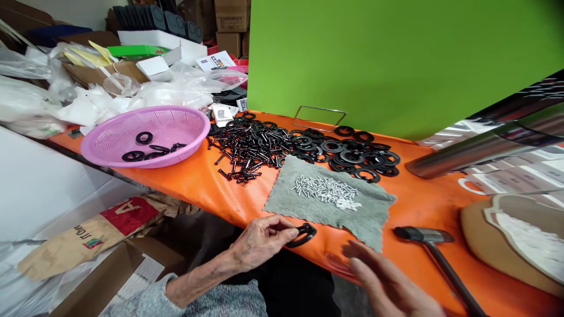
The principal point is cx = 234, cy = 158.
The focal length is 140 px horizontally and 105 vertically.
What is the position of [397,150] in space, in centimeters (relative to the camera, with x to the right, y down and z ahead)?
(49.9, -3.3, 42.2)

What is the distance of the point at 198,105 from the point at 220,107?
0.097 meters

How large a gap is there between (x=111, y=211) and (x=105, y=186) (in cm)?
15.5

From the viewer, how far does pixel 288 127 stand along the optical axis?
19.79 inches

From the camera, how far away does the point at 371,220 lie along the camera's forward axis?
0.920ft

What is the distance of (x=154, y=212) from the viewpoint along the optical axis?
24.54 inches

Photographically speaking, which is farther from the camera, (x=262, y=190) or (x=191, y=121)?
(x=191, y=121)

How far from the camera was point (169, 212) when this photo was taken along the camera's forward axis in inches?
26.50

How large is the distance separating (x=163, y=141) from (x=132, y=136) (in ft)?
0.352

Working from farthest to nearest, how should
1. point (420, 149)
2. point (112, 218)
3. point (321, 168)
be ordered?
point (112, 218) > point (420, 149) > point (321, 168)

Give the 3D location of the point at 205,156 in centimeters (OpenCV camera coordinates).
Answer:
(-9.1, -0.9, 42.7)

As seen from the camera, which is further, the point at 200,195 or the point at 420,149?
the point at 420,149

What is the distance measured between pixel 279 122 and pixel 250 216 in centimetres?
44.1

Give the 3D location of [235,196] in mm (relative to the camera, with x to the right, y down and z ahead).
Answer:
(2, 122, 329)

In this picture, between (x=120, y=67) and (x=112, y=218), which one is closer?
(x=120, y=67)

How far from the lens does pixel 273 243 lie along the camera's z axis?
19.5cm

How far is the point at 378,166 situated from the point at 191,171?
504 millimetres

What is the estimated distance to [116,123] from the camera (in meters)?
0.428

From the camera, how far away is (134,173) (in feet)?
1.316

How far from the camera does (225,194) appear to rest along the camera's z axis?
33.5 cm

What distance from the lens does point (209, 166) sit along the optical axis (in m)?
0.396

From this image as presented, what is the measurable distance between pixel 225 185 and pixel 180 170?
148 millimetres

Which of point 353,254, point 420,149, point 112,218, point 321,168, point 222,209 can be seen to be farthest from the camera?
point 112,218
